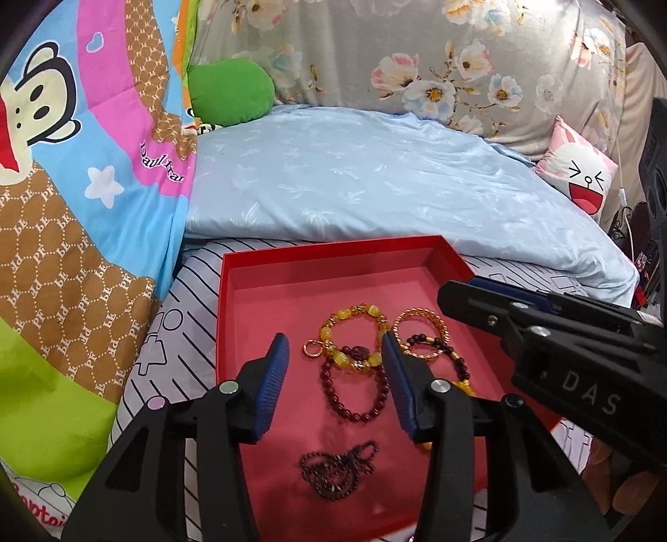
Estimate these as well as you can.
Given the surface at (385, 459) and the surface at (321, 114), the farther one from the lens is the surface at (321, 114).
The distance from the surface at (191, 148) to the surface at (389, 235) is 0.394 meters.
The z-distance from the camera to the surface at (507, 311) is 0.082 meters.
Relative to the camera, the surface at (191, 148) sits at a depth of 0.390 meters.
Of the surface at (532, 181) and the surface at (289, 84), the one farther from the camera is the surface at (289, 84).
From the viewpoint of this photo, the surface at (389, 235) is 0.303 meters away.
